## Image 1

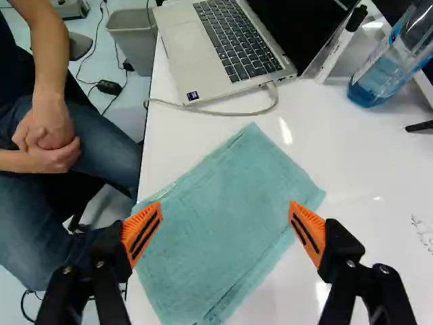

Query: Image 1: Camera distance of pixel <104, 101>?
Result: Its depth is about 129.5 cm.
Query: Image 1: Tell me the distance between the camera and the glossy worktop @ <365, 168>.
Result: Looks like 24.6 cm.
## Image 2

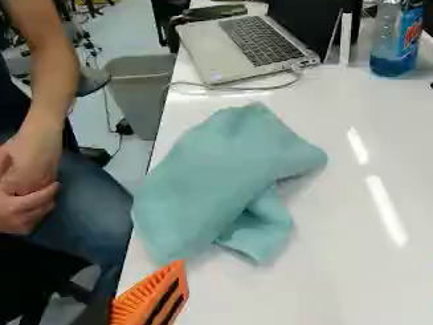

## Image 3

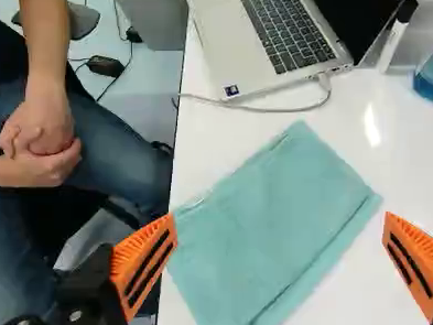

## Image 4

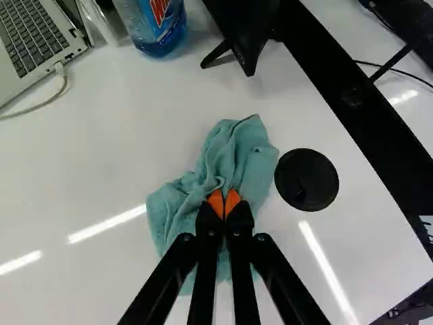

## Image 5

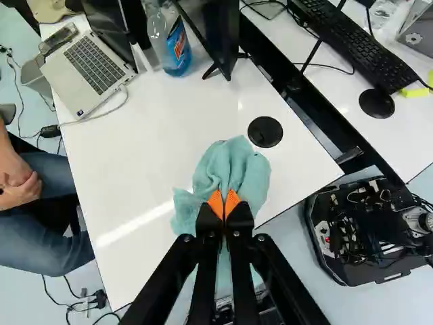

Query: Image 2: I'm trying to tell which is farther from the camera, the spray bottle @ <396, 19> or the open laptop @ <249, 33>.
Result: The open laptop is farther.
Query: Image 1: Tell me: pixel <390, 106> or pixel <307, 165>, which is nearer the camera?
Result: That would be pixel <307, 165>.
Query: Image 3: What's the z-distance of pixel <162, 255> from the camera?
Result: About 17.8 cm.
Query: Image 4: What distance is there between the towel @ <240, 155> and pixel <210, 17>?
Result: Straight line: 29.3 cm.
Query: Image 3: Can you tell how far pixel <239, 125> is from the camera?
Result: Somewhere near 38.3 cm.
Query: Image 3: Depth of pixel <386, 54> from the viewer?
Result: Close to 34.8 cm.
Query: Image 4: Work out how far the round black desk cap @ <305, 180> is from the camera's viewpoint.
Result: Roughly 22.8 cm from the viewpoint.
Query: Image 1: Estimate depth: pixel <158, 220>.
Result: I'd say 18.6 cm.
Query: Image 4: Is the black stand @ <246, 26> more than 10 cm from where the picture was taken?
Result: yes
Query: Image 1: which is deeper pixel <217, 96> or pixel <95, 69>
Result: Farther: pixel <95, 69>
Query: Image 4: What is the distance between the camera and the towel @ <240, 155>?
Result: Roughly 22.0 cm.
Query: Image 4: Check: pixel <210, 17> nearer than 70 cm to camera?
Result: yes
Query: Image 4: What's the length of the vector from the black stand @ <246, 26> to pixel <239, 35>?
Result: ~2.6 cm
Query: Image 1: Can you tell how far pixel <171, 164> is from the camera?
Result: It's 24.6 cm away.
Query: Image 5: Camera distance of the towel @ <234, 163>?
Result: Its depth is about 21.2 cm.
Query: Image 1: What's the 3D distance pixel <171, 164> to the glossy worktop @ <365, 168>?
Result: roughly 29.9 cm
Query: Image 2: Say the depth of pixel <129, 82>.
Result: That's 173.6 cm.
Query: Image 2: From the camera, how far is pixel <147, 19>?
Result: Approximately 373.4 cm.
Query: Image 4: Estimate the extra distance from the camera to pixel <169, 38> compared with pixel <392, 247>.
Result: That's about 5.5 cm.
